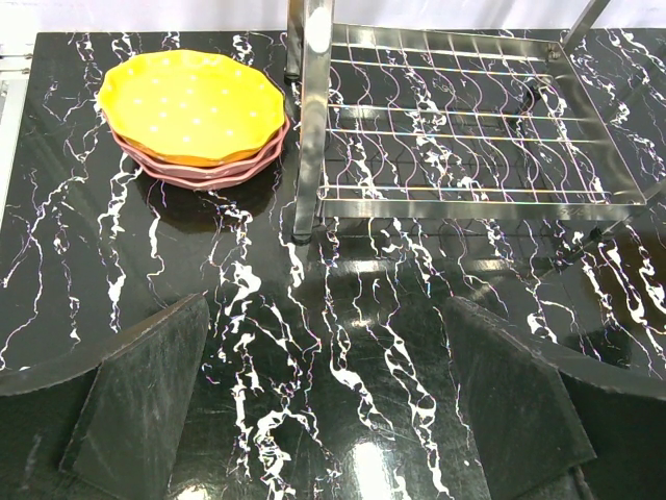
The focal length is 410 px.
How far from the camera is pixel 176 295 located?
0.400m

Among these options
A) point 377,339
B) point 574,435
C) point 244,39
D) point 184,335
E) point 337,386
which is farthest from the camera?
point 244,39

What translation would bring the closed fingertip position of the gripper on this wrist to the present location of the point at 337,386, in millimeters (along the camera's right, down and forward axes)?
(5, 105, 230)

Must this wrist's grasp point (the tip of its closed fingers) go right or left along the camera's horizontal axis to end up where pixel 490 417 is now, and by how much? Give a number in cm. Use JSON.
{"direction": "right", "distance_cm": 4.4}

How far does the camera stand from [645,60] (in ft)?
2.349

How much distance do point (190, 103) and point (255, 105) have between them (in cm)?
7.3

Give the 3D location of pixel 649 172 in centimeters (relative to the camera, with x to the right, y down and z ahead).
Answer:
(45.4, -11.7, 57.7)

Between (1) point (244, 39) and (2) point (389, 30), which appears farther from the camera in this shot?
(1) point (244, 39)

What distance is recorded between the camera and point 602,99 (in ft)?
2.117

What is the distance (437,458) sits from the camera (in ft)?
1.181

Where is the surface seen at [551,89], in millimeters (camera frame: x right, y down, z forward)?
(344, -262, 638)

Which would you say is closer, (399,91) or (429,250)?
(429,250)

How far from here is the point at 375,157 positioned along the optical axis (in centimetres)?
52.1

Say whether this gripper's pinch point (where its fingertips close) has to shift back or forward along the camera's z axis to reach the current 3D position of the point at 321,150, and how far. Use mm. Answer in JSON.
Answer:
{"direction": "forward", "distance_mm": 188}

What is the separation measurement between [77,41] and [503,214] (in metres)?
0.602

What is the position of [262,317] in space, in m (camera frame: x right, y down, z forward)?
(-0.071, 0.063, 0.402)

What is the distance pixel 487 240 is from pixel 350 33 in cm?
32.9

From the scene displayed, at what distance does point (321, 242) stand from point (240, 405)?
0.613 ft

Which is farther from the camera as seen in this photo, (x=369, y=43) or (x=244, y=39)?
(x=244, y=39)

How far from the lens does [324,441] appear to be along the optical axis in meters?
0.355

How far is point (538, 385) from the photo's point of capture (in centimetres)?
8.4

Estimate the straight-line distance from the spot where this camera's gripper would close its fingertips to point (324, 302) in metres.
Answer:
0.270

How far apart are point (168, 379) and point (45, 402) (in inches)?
1.92

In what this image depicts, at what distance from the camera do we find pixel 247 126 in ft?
1.506

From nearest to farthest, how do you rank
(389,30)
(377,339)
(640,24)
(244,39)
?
(377,339) → (389,30) → (244,39) → (640,24)

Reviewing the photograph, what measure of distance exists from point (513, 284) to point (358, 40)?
379 millimetres

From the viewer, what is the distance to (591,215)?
1.457 feet
